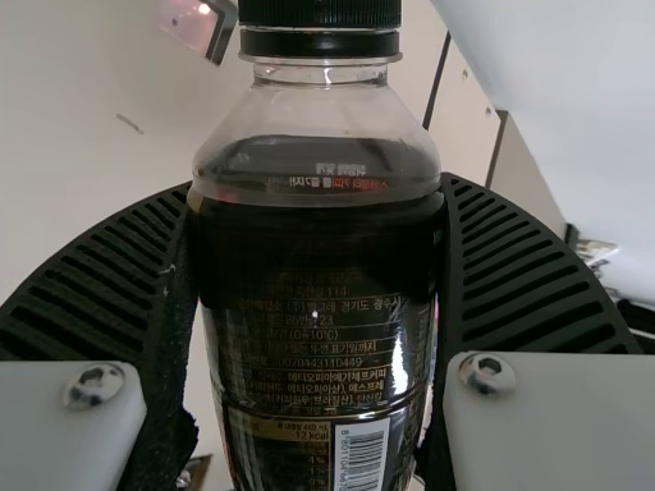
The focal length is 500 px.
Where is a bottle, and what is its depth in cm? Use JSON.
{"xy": [316, 201], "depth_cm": 9.9}
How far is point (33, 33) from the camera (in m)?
0.29
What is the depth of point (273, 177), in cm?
10.2
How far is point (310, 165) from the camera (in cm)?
10.2
